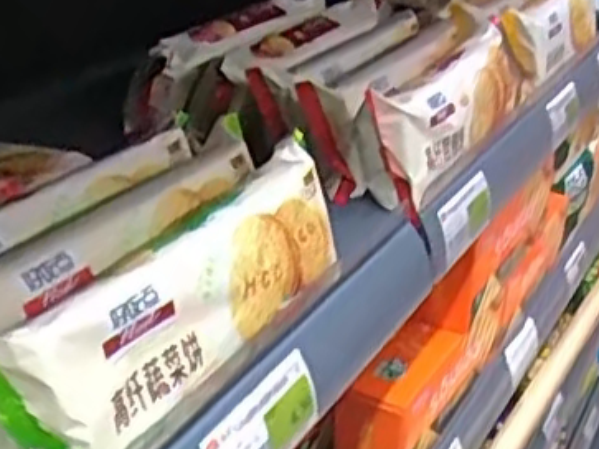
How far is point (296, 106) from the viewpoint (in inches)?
23.25

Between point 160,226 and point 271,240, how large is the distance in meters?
0.05

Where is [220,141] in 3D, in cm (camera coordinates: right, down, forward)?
(-4.0, -4.3, 50.1)

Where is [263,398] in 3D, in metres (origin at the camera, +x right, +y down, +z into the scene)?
(-0.016, 0.078, 0.429)

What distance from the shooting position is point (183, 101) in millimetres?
652

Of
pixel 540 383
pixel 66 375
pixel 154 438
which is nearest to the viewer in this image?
pixel 66 375

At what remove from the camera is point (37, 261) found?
0.39 meters

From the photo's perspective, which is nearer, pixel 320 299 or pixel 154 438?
pixel 154 438

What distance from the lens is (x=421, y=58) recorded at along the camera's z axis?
64.8 centimetres

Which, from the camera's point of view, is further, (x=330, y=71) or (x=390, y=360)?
(x=390, y=360)

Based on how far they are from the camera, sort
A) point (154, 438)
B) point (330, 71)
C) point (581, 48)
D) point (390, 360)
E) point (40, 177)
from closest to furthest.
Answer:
1. point (154, 438)
2. point (40, 177)
3. point (330, 71)
4. point (390, 360)
5. point (581, 48)

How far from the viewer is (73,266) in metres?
0.39

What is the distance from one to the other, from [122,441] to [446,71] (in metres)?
0.36

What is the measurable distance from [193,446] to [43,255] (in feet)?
0.32

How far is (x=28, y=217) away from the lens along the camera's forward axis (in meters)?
0.43

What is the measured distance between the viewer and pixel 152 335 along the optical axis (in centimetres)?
37.3

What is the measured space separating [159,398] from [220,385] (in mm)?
36

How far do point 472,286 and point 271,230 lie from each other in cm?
36.3

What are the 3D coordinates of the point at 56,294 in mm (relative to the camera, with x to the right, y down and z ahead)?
(-94, 28, 386)

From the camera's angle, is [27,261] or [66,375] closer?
[66,375]

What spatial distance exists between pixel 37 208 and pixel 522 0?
514 millimetres

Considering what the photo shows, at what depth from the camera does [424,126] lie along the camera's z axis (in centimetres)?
56.8

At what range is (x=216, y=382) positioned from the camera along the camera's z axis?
15.88 inches
